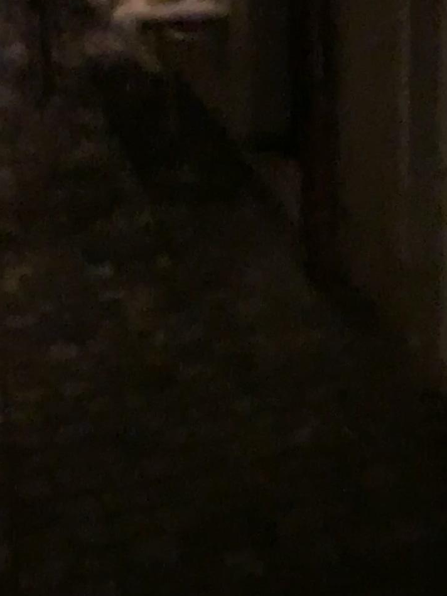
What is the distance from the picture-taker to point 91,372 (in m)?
2.70

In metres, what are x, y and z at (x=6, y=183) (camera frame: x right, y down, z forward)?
(-0.89, -0.47, 4.20)

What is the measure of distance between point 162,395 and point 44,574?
2.32 ft

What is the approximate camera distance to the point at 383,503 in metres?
2.10

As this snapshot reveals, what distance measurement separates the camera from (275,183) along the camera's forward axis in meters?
3.91

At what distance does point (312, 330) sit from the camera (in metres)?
2.87

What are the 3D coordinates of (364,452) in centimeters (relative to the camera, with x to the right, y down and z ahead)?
(32, 35, 228)

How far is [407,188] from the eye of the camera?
7.98ft

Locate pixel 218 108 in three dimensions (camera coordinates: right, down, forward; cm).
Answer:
(-2, -91, 483)

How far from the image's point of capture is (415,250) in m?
2.48

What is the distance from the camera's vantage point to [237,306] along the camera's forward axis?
3.02m

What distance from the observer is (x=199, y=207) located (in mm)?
3825

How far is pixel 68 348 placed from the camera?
9.26ft
